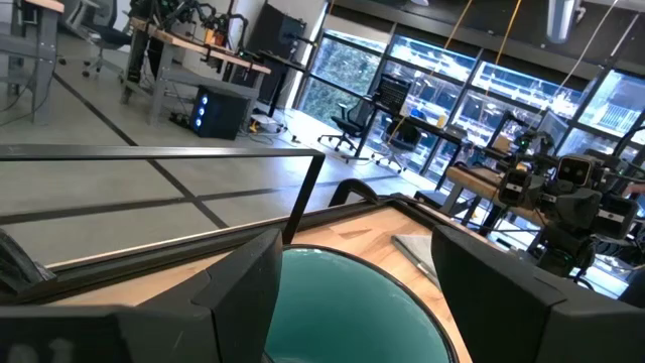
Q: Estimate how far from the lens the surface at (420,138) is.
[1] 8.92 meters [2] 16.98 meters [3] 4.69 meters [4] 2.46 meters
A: 3
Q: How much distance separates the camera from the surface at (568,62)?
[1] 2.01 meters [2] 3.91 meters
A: 2
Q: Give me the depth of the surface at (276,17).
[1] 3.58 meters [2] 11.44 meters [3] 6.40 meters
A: 1
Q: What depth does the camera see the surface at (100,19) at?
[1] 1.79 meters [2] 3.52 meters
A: 2
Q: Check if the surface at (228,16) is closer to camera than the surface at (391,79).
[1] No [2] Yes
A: 2
